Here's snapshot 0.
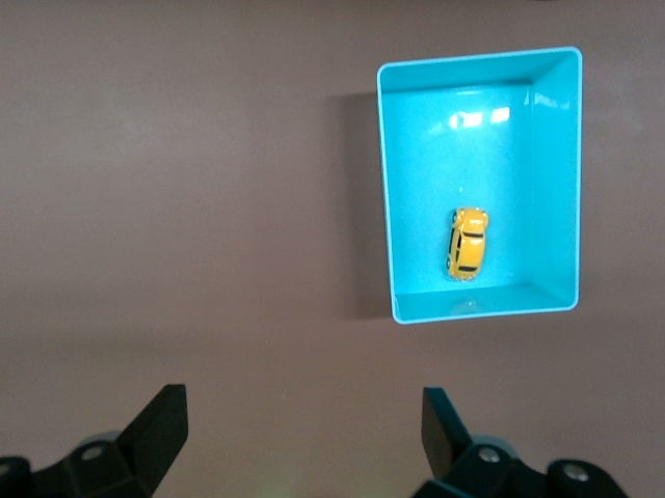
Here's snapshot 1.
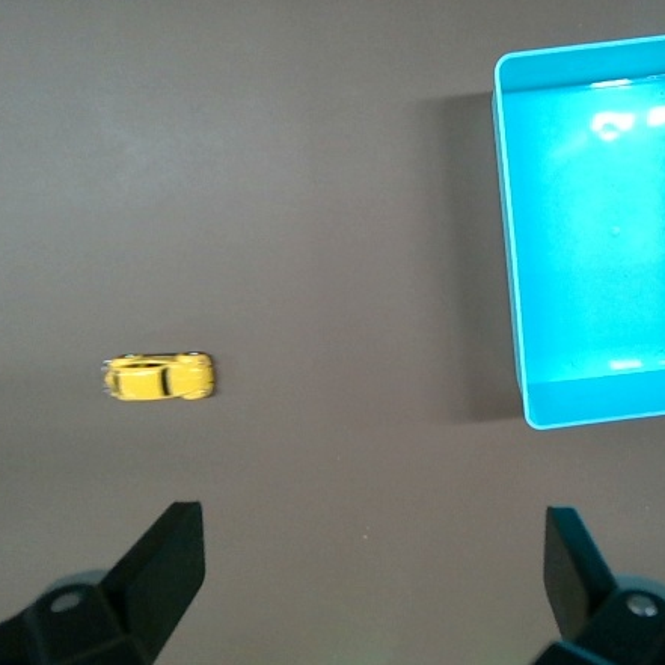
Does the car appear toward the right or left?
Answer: left
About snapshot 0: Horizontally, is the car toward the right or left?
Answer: right
